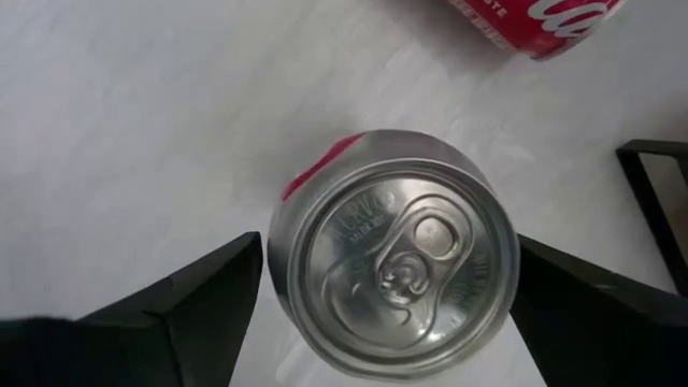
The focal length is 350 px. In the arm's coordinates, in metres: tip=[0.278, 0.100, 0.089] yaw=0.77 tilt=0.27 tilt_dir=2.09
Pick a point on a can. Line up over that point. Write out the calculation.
Can: at (392, 242)
Going straight down, the gripper lands at: (375, 254)
Error right in the picture ≈ 0.000 m
Error up in the picture ≈ 0.010 m
Picture right, in the arm's axes = (cos(yaw), sin(yaw)) = (cos(0.77), sin(0.77)) = (0.718, 0.696)
Picture up, in the arm's axes = (-sin(yaw), cos(yaw)) = (-0.696, 0.718)
Move = error right × picture right + error up × picture up = 0.000 × (0.718, 0.696) + 0.010 × (-0.696, 0.718) = (-0.007, 0.007) m
Target = tip + move = (0.278, 0.100) + (-0.007, 0.007) = (0.271, 0.107) m
Distance to move = √((-0.007)² + 0.007²) = 0.010 m
Lined up to begin with (within 0.02 m)? 0.010 < 0.02, so yes
